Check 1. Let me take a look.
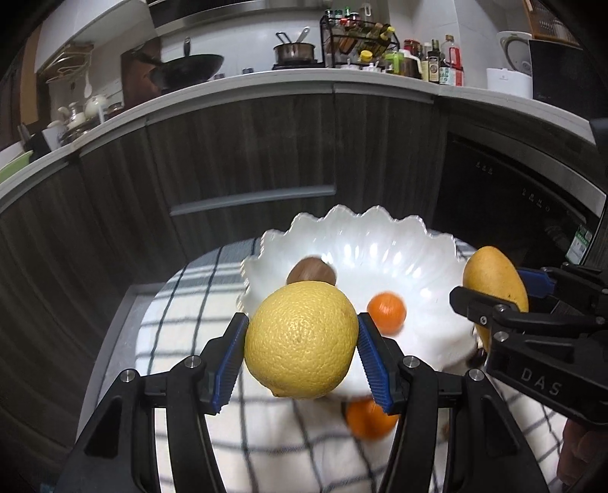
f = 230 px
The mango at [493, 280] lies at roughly 107 millimeters from the camera.
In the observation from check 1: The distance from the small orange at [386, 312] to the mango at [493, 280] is 139 millimeters.
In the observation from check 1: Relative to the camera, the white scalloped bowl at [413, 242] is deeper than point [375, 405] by 164 millimeters.
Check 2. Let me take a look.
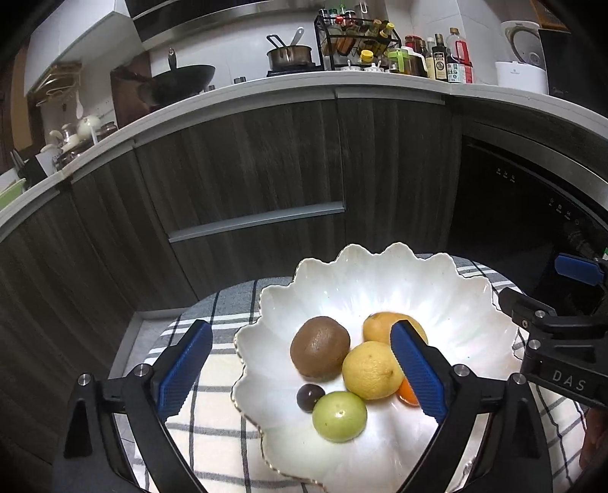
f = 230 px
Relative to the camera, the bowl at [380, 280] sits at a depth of 287 millimeters.
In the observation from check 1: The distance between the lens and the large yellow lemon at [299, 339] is 85 millimeters.
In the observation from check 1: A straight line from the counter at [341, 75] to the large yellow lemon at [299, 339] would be 707 millimeters long.
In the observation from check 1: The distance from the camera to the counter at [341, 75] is 511 millimeters.
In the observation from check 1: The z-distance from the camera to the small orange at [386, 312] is 236 millimeters.
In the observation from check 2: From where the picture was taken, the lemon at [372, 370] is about 168 millimeters away.
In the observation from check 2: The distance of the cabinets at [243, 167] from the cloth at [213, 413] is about 586 millimeters.
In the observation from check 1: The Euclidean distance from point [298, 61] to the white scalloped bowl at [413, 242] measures 820 millimeters.
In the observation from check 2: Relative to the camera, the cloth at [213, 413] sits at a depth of 201 millimeters.
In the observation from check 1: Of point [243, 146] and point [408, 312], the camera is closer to point [408, 312].
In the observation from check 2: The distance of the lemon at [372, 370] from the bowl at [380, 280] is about 141 millimeters.
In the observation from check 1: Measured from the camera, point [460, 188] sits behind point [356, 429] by 466 millimeters.
